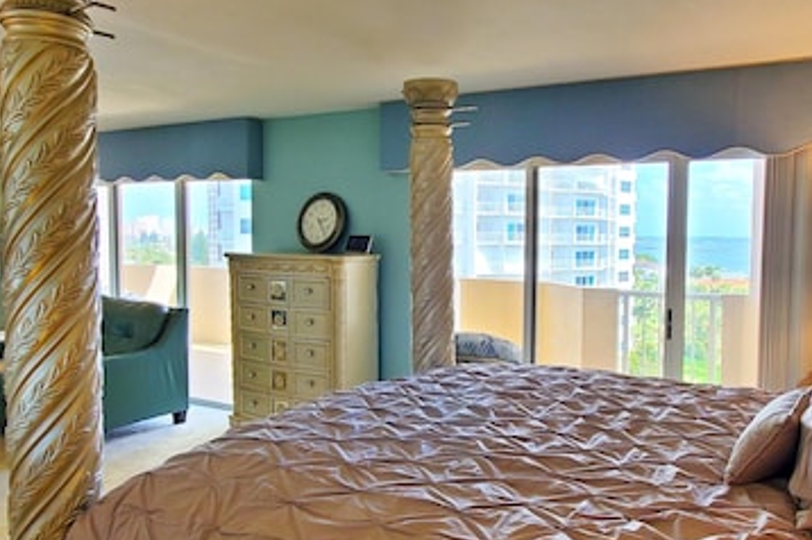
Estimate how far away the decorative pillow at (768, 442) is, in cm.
178.6
